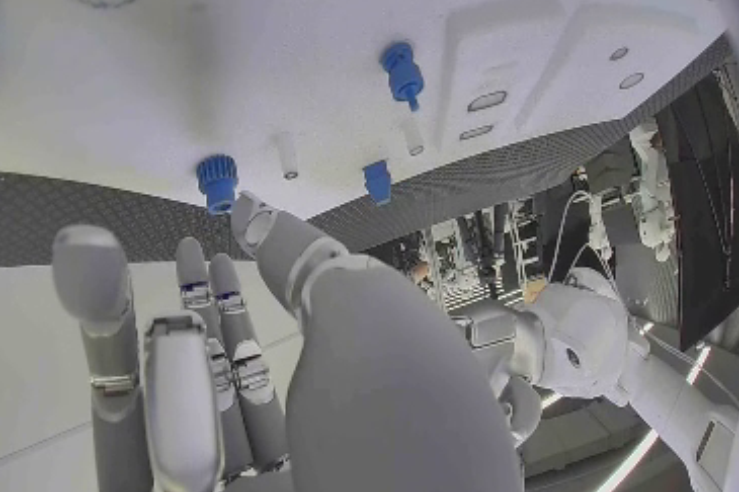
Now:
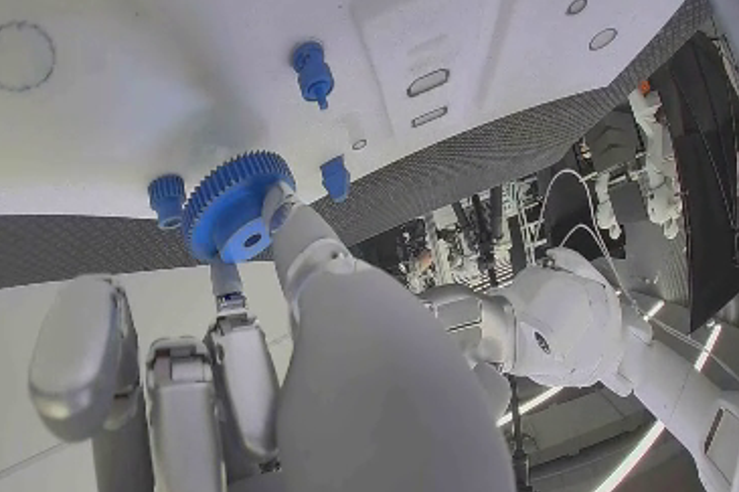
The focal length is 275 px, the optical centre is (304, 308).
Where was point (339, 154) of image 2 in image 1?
[382, 159]
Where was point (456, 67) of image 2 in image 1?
[513, 91]
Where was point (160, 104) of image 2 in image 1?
[245, 72]
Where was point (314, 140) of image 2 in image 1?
[374, 141]
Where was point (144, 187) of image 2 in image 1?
[192, 165]
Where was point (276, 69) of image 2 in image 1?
[366, 63]
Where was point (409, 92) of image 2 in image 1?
[470, 107]
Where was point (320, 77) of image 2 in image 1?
[413, 79]
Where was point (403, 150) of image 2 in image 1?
[440, 161]
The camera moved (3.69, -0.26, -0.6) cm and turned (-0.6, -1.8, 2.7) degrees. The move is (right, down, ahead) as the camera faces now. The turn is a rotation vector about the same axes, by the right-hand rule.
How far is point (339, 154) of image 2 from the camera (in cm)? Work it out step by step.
In image 1: (382, 159)
Lens distortion: too large to triangulate
Depth ≈ 19.5 cm
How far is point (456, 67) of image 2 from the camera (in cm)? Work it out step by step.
In image 1: (513, 91)
Lens distortion: too large to triangulate
Depth ≈ 11.3 cm
